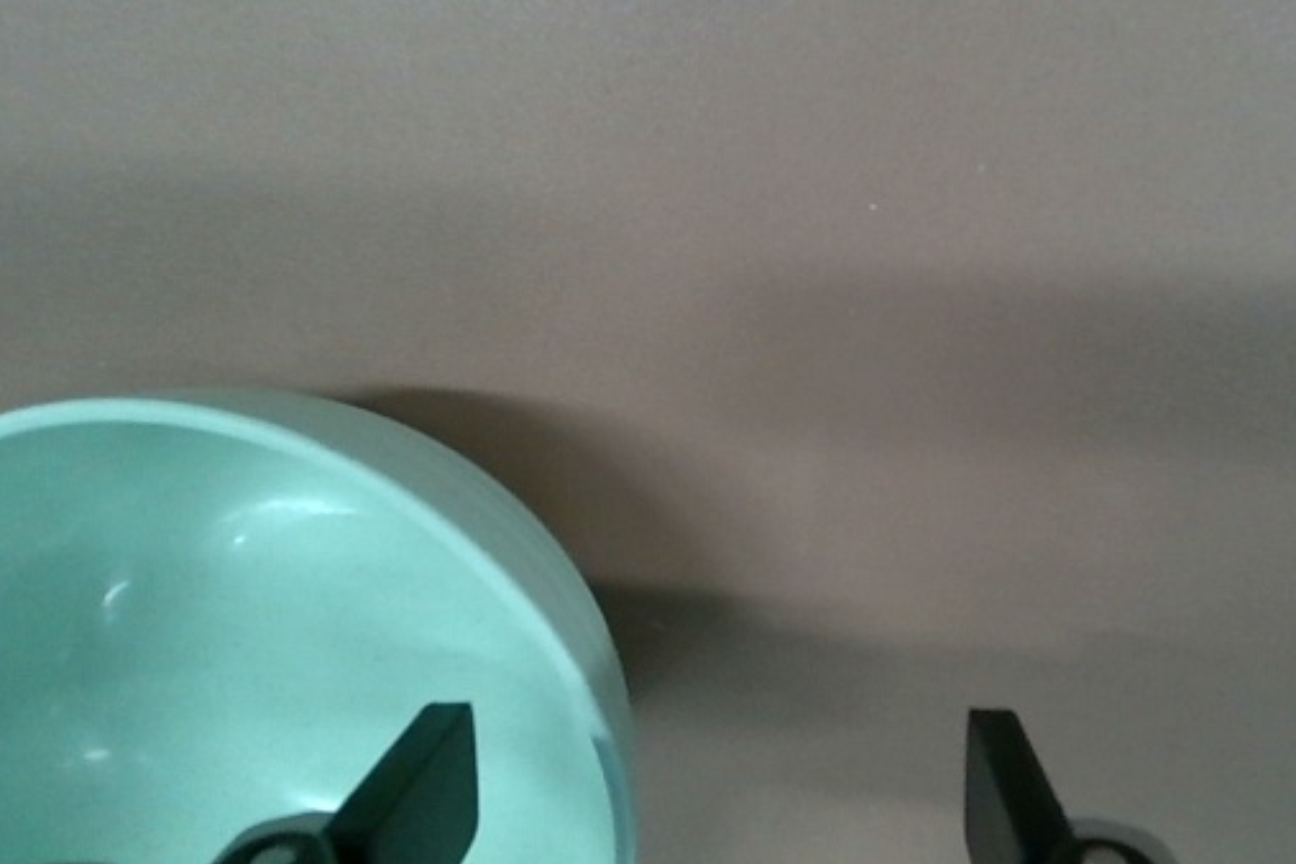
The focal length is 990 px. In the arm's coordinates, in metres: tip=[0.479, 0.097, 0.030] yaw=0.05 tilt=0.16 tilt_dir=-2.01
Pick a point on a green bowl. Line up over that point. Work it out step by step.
Green bowl: pixel (228, 584)
Going straight down, the gripper lands at: (750, 636)
Error right in the picture ≈ -0.102 m
Error up in the picture ≈ 0.014 m
Picture right, in the arm's axes = (cos(yaw), sin(yaw)) = (cos(0.05), sin(0.05)) = (0.999, 0.050)
Picture up, in the arm's axes = (-sin(yaw), cos(yaw)) = (-0.050, 0.999)
Move = error right * picture right + error up * picture up = -0.102 * (0.999, 0.050) + 0.014 * (-0.050, 0.999) = (-0.103, 0.009) m
Goal = tip + move = (0.479, 0.097) + (-0.103, 0.009) = (0.376, 0.106) m
Distance to move = sqrt((-0.103)^2 + 0.009^2) = 0.103 m
Lined up already (within 0.02 m)? 0.103 >= 0.02, so no
